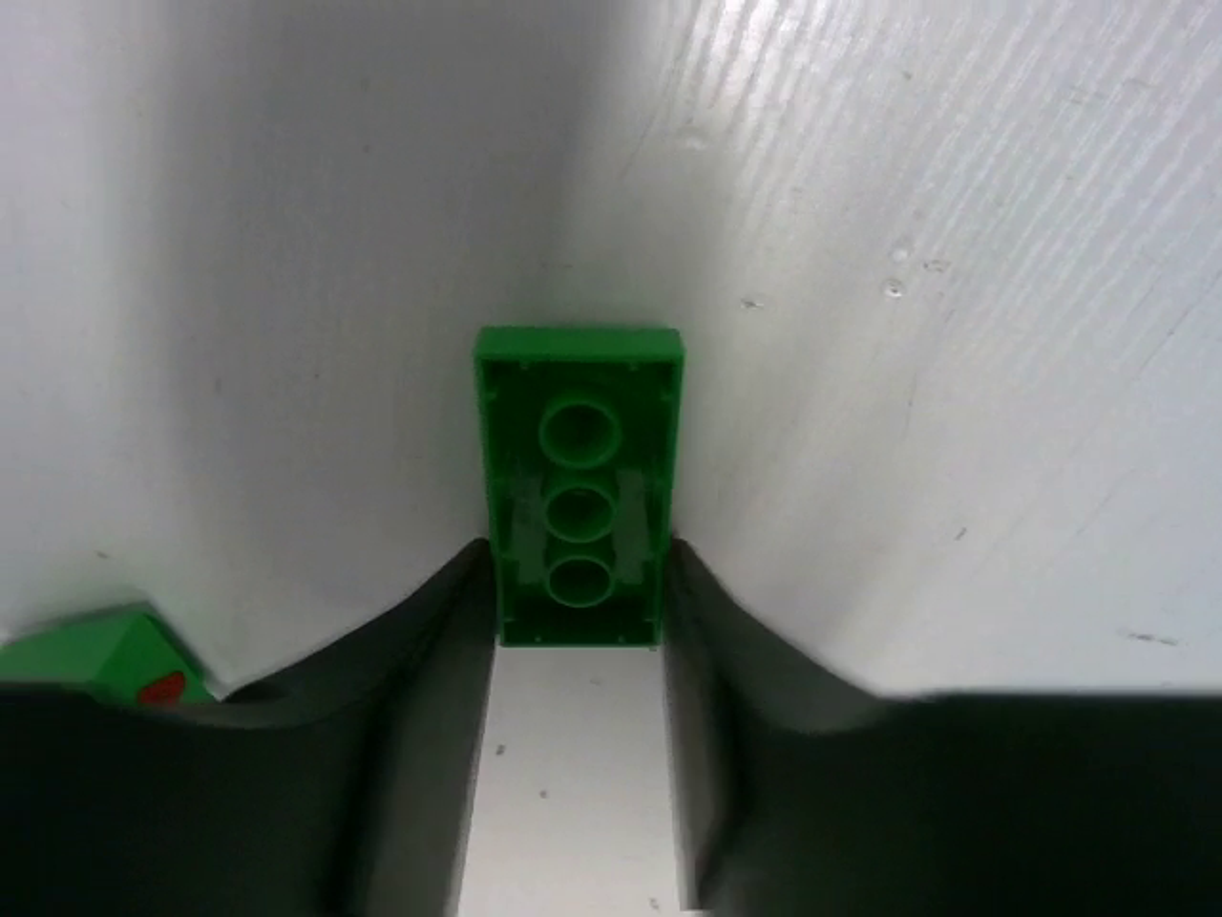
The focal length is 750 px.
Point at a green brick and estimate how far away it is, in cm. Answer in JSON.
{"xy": [579, 402], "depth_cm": 11.8}
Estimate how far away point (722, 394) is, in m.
0.130
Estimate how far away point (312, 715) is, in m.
0.062
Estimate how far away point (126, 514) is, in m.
0.141
